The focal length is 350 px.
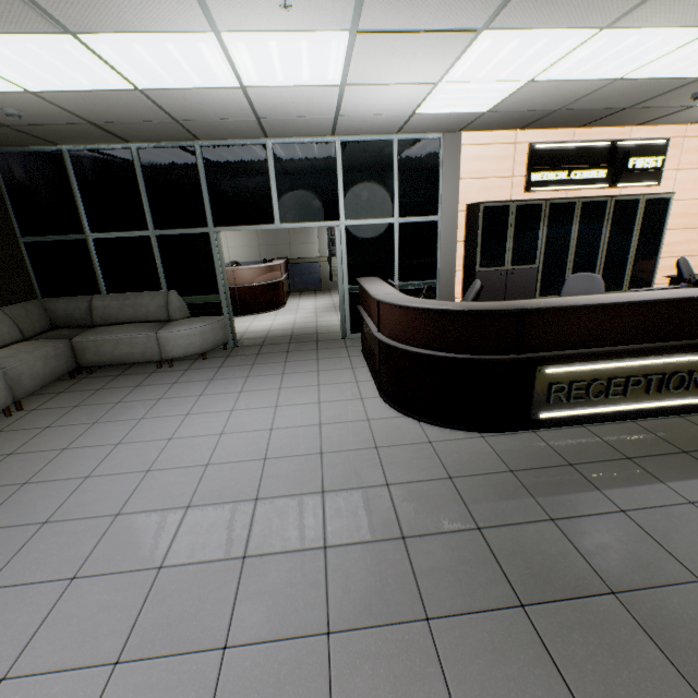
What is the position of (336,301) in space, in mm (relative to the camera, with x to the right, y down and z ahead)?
(-361, -1366, 10047)

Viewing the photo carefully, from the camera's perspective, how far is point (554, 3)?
7.90ft

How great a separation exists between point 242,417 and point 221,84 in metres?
3.35

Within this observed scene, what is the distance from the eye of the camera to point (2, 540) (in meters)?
2.38

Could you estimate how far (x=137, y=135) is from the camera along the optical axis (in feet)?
15.9

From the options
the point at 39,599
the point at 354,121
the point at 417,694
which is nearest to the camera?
the point at 417,694

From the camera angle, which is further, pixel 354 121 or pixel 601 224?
pixel 601 224

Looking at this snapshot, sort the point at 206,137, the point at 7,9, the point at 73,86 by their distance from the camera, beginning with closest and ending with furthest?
the point at 7,9 → the point at 73,86 → the point at 206,137

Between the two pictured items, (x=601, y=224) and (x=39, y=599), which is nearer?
(x=39, y=599)

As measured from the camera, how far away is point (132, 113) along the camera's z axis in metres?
4.02

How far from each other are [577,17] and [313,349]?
4.78 meters

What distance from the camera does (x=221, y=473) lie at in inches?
116

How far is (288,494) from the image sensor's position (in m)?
2.66

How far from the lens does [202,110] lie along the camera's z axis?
404cm

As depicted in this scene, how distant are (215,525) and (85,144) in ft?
19.1

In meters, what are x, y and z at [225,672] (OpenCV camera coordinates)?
(-0.56, 1.47, 1.59)

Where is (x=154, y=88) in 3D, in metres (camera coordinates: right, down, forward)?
(-1.91, -2.56, 3.43)

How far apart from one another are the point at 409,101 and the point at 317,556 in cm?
472

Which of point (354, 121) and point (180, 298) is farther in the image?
point (180, 298)

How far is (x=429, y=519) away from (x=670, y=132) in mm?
7745

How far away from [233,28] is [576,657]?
4.22m

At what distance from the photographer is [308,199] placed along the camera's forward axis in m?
5.71

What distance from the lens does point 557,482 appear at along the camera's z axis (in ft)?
8.64
